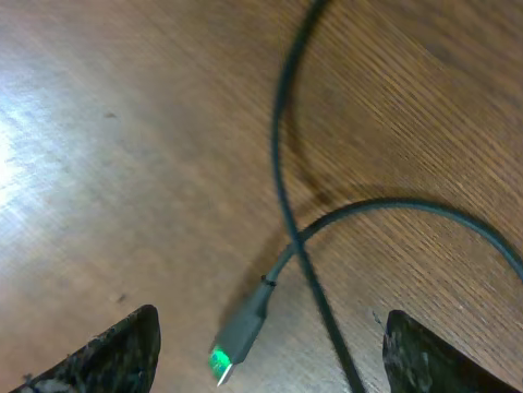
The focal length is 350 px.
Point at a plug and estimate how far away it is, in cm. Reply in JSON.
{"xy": [240, 331], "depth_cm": 15.0}
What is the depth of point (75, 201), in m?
0.155
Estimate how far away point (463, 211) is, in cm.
13.9
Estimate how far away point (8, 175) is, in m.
0.158
